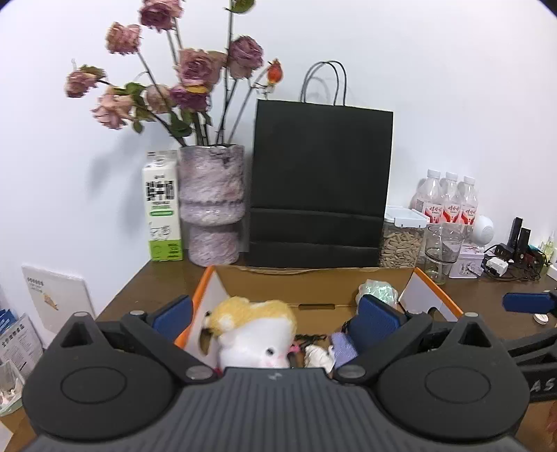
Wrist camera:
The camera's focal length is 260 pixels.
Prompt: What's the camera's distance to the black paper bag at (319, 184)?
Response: 459 mm

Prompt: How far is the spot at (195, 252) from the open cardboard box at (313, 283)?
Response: 258 mm

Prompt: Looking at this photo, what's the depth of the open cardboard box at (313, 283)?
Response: 387 mm

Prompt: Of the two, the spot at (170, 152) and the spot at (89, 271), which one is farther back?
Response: the spot at (89, 271)

